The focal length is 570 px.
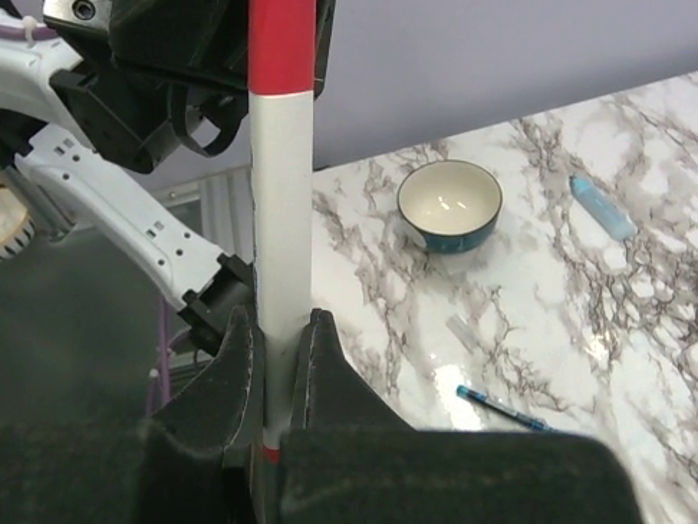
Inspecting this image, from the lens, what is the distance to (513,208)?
27.37 inches

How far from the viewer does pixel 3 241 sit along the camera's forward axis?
28.01 inches

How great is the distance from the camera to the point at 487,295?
63.3 centimetres

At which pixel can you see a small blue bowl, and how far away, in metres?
(448, 206), 0.671 metres

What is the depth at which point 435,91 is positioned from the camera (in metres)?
0.762

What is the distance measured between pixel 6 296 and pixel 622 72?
901mm

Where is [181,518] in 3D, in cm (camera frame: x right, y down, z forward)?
(-1.4, 2.1, 4.6)

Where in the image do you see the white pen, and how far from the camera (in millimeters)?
(282, 217), 113 millimeters

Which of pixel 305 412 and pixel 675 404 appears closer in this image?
pixel 305 412

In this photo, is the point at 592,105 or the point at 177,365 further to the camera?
the point at 592,105

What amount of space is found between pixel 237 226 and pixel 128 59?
60.8 centimetres

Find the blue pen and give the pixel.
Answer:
(504, 408)

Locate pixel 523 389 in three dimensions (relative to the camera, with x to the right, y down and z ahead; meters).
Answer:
(0.171, 0.125, 0.568)

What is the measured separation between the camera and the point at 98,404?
0.613m

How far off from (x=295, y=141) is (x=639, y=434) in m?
0.536

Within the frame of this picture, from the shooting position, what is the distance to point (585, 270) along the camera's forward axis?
24.97 inches

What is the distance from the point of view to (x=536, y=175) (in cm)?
72.0

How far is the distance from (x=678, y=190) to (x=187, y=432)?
0.739 metres

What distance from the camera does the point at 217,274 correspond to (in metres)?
0.505

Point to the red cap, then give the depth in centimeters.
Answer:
(282,2), 9.6 centimeters
